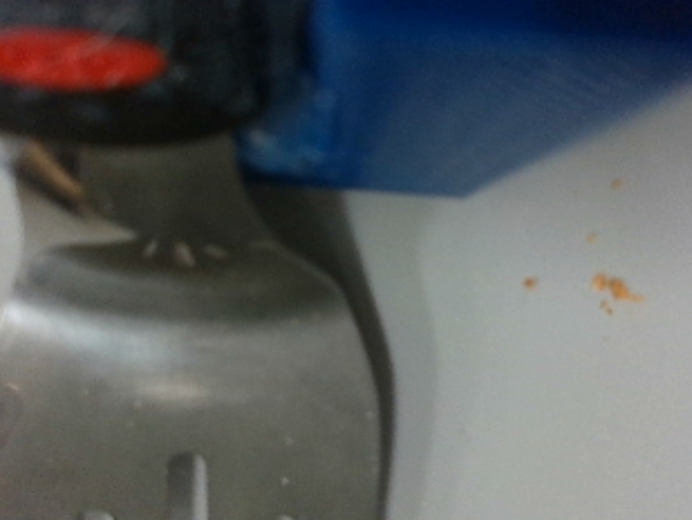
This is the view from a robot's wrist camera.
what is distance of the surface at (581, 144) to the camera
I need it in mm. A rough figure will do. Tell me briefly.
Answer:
Estimated at 74 millimetres.
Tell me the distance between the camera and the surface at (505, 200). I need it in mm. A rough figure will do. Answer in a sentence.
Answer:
The camera is 75 millimetres from the surface at (505, 200).
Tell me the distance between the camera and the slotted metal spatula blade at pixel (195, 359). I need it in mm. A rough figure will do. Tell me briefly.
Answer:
About 78 millimetres from the camera.
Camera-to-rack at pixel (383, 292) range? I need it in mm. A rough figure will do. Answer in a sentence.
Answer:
I don't see the rack anywhere in the frame.
